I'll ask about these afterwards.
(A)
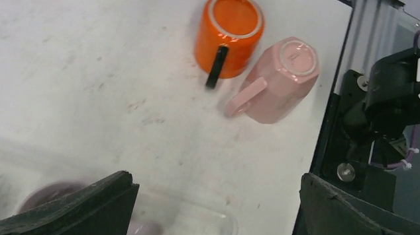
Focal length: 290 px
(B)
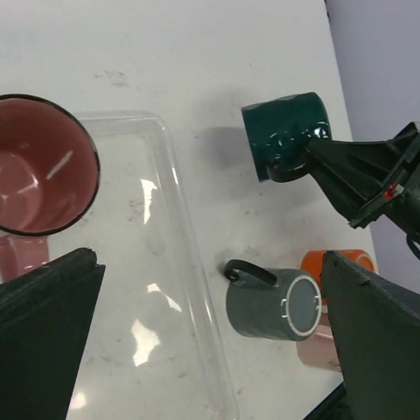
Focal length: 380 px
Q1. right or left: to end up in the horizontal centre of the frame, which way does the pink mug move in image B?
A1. right

